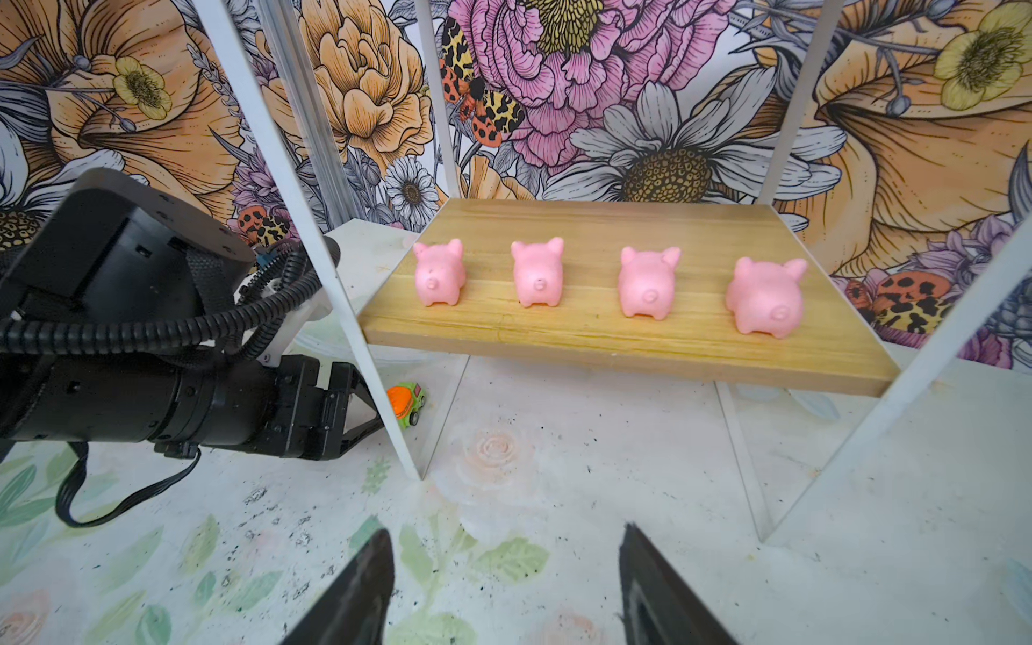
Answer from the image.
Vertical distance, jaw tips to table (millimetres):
197
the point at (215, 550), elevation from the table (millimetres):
0
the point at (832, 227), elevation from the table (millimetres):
102
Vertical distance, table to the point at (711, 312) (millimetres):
164
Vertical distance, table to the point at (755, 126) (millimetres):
190
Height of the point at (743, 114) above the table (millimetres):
200
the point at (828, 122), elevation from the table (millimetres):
197
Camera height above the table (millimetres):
297
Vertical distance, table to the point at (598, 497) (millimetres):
0
